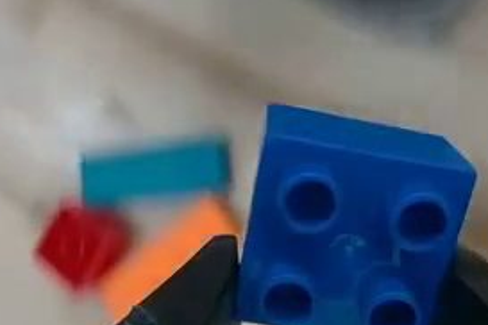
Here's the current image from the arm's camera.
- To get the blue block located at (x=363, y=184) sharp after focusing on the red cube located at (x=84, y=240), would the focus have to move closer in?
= yes
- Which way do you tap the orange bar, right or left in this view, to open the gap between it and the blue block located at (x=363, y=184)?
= left
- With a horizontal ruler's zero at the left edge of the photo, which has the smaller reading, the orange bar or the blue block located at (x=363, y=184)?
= the orange bar
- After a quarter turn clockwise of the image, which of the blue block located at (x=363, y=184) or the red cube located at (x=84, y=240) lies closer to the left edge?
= the red cube
